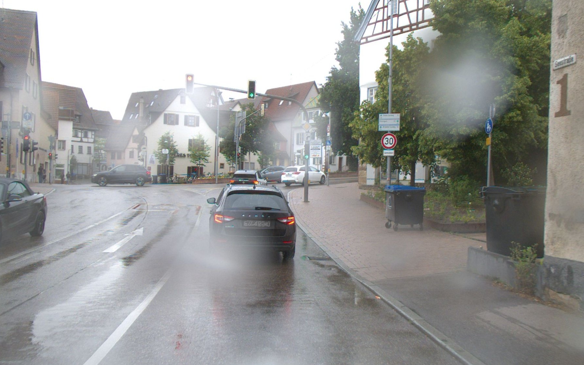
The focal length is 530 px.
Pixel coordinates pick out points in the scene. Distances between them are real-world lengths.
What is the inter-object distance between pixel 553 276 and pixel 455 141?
969 centimetres

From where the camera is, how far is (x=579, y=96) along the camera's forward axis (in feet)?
20.9

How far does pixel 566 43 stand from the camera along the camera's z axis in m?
6.64

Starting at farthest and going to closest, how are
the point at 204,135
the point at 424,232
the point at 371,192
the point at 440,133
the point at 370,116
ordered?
the point at 204,135 > the point at 371,192 > the point at 370,116 > the point at 440,133 > the point at 424,232

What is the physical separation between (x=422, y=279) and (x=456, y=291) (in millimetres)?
1075

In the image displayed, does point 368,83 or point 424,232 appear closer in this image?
point 424,232

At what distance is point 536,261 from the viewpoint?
701 centimetres

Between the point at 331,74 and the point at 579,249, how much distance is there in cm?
5516

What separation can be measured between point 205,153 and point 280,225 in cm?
5845

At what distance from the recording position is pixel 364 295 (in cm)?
750

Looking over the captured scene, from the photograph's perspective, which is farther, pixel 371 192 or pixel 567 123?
pixel 371 192

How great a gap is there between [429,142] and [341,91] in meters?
41.7

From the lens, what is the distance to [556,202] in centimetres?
669

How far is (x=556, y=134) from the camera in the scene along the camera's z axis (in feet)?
22.1

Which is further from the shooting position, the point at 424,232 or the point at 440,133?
the point at 440,133

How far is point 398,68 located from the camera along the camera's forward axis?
24.9 meters

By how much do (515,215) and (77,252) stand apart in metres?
8.52

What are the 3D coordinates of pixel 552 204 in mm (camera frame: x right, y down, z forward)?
(3348, 270, 6707)

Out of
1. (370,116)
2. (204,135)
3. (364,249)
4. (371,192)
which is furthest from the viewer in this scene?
(204,135)

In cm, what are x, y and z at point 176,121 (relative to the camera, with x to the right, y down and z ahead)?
(-1436, -725, 6586)

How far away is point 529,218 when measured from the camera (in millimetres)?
8229

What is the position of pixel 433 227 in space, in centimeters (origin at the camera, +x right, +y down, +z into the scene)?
(440, 134, 1628)

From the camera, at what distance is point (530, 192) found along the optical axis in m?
8.08
